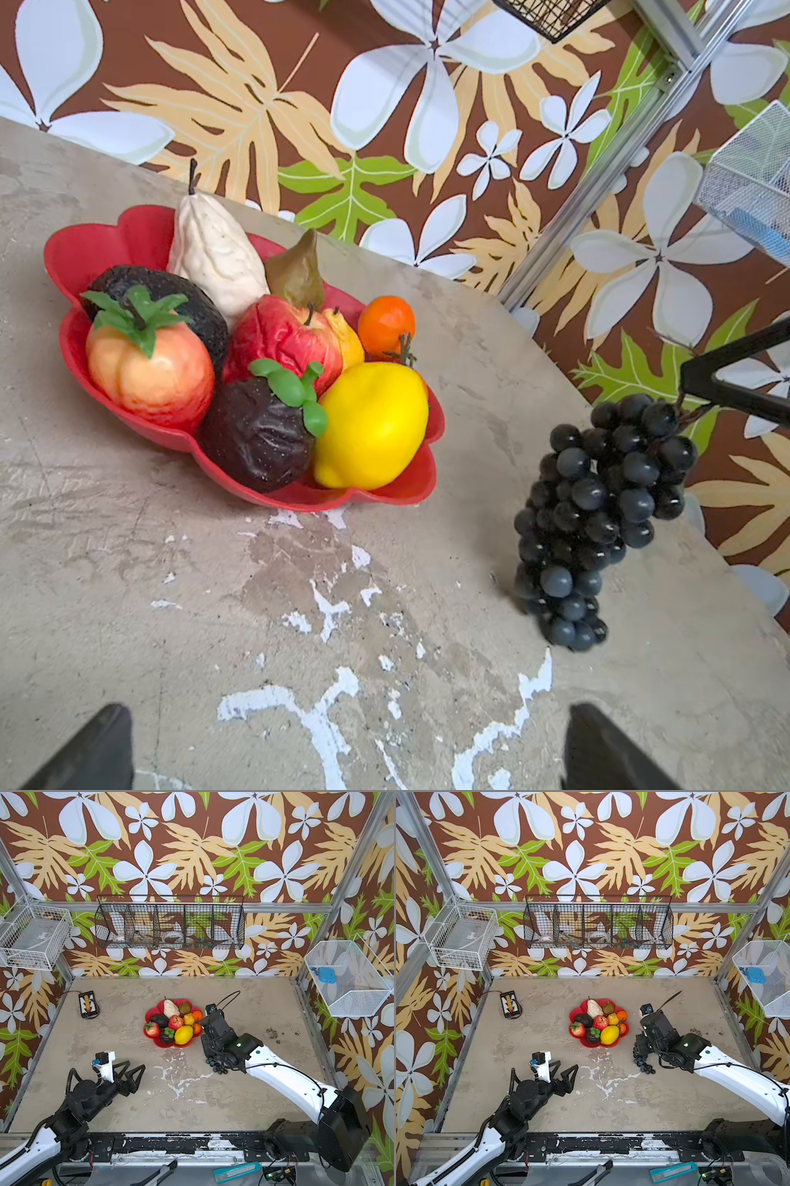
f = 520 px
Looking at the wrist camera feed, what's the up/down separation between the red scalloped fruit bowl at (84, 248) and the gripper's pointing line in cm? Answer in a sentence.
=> In tool coordinates, the vertical delta from the gripper's pointing axis to the red scalloped fruit bowl at (84, 248) is 4.7 centimetres up.
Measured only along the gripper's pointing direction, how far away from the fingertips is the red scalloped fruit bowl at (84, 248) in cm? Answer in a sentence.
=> Along the gripper's pointing direction, the red scalloped fruit bowl at (84, 248) lies ahead of the fingertips by 24.5 centimetres.
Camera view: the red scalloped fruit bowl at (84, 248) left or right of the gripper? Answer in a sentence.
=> Compared with the jaws, the red scalloped fruit bowl at (84, 248) is off to the left.
